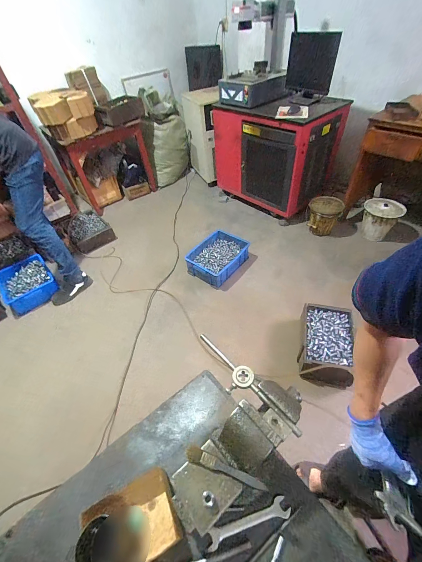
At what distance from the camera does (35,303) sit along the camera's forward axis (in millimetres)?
1719

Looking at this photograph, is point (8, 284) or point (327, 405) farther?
point (8, 284)

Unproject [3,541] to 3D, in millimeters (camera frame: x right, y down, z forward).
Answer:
(-417, 525, 508)

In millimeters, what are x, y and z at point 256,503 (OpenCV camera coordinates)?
(93, 452, 507)

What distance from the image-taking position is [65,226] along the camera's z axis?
7.089 feet

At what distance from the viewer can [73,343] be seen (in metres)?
1.678

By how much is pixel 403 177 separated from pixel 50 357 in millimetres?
3080

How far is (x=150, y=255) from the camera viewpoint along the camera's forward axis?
6.837ft

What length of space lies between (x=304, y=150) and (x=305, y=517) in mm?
2008

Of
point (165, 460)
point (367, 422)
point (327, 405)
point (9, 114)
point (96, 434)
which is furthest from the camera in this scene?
point (9, 114)

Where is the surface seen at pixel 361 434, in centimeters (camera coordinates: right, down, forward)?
(28.8, 29.5, 47.8)

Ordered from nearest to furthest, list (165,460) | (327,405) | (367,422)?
1. (367,422)
2. (165,460)
3. (327,405)

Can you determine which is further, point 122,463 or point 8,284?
point 8,284

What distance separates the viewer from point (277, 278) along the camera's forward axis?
5.485 ft

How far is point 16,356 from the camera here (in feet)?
5.224

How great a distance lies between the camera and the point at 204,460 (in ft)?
1.545

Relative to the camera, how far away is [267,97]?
1.866m

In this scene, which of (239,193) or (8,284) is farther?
(239,193)

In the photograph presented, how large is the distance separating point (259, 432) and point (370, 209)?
1.890 metres

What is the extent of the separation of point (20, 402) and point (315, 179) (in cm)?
295.2

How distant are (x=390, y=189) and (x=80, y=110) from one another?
2.657 meters

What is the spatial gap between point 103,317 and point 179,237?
940mm

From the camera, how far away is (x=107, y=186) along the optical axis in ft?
8.185
